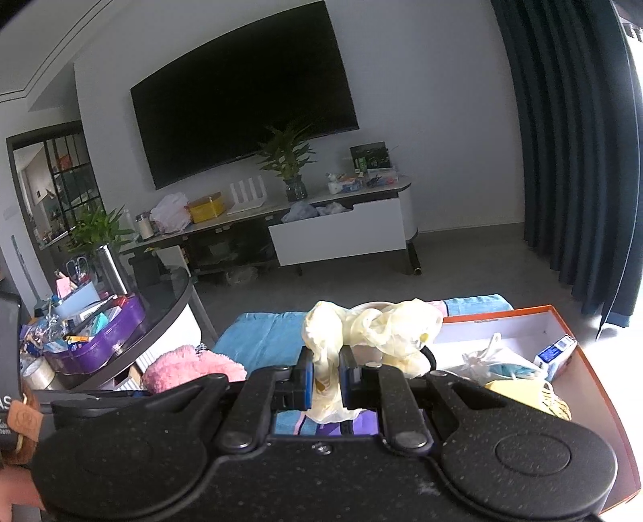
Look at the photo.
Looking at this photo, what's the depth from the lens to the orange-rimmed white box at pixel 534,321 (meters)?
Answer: 0.380 m.
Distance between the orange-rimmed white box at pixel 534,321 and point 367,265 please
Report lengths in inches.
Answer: 49.4 in.
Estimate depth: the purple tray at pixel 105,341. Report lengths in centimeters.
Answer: 49.7 cm.
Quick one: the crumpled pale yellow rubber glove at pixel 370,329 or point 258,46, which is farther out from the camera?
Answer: Point 258,46.
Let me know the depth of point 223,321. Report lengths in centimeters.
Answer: 148.6 cm.
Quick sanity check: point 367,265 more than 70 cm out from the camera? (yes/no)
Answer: Yes.
